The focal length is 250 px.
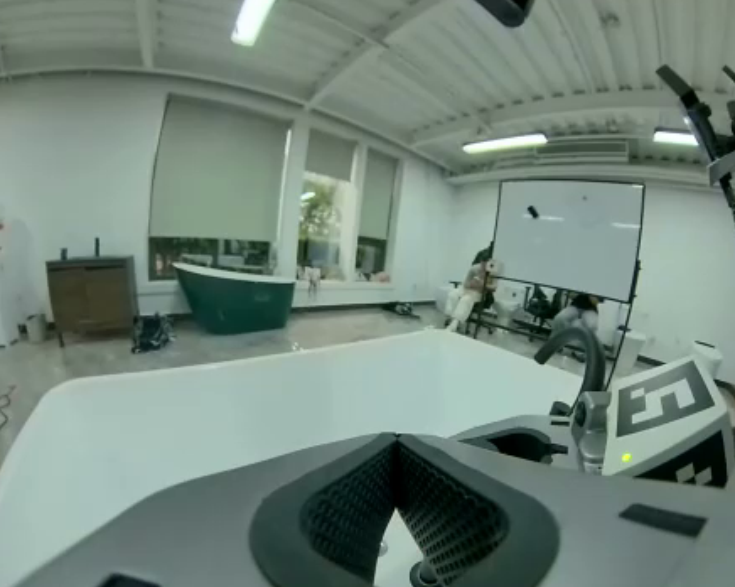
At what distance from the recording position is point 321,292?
366.9cm

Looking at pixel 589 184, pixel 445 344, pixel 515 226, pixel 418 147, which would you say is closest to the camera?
pixel 445 344

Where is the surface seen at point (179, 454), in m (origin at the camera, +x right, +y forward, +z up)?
(-0.464, 0.481, -0.376)

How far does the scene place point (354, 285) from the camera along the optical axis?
3985 millimetres

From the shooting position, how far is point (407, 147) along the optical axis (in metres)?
3.82

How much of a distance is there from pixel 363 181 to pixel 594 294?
3.37 metres

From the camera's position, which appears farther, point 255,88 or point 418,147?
point 418,147

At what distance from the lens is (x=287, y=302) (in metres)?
2.77

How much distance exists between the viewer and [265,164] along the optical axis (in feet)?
9.95

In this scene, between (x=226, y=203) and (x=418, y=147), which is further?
(x=418, y=147)

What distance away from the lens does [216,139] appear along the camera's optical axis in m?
2.61

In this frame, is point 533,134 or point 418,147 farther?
point 418,147

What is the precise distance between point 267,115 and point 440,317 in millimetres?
3823

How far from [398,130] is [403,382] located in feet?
13.15

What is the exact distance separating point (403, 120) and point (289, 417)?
4.09 meters

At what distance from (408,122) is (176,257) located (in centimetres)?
362.1

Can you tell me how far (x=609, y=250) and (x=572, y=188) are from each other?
574 mm

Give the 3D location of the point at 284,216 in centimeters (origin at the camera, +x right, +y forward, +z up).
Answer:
(-109.3, 324.6, 100.4)

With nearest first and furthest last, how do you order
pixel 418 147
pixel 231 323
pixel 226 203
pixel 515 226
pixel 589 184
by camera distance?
pixel 589 184 < pixel 515 226 < pixel 231 323 < pixel 226 203 < pixel 418 147

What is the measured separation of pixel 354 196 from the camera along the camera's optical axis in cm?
375.7

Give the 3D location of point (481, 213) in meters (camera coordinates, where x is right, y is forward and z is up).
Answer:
(2.136, 4.482, 1.558)

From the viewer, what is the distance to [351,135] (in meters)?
3.52

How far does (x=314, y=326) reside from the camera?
119.57 inches
